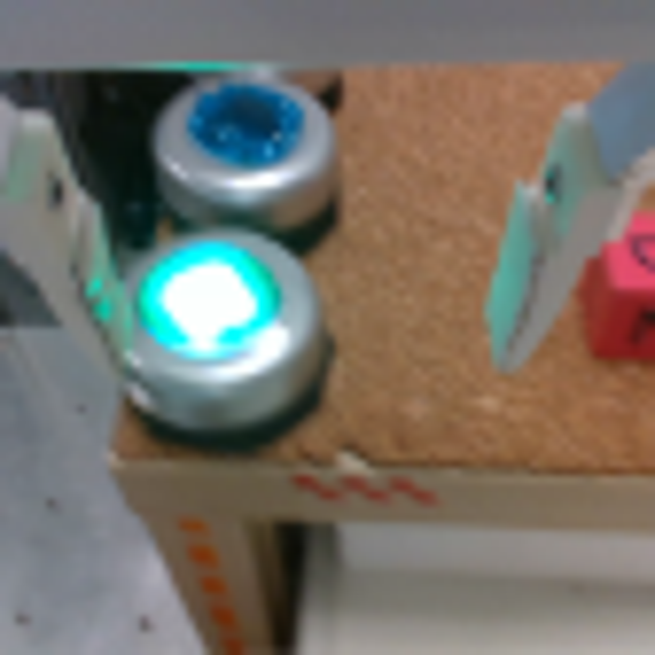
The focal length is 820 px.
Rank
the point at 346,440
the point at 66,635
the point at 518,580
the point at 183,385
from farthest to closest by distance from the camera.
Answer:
the point at 66,635
the point at 518,580
the point at 346,440
the point at 183,385

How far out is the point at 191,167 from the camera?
0.291 m

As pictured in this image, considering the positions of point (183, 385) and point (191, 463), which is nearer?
point (183, 385)

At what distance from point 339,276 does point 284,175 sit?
4.5 centimetres

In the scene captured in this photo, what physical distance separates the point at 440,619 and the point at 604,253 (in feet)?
0.566

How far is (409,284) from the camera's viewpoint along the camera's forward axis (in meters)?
0.307

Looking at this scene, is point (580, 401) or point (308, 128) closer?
point (580, 401)

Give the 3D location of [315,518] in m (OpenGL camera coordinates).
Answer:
(-0.007, -0.068, -0.291)

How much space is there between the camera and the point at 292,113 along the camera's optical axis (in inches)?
12.02

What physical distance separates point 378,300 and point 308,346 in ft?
0.185

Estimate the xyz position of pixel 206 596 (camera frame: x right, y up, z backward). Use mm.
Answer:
(-57, -119, -364)

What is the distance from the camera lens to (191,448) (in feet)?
0.877

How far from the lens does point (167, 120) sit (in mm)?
302

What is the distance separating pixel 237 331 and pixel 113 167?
1.717 m

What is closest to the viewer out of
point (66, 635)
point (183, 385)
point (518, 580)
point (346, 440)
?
point (183, 385)

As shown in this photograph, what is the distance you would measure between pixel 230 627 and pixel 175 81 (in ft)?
4.701

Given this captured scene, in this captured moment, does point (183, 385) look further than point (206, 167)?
No

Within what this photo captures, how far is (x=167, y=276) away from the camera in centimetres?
26.0

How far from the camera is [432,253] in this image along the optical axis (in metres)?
0.317

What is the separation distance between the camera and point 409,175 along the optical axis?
0.345 m

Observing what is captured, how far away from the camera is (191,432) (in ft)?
0.849

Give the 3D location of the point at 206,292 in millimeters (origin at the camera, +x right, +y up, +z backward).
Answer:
(-40, 11, -256)

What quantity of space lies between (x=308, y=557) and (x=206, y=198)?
0.560 feet
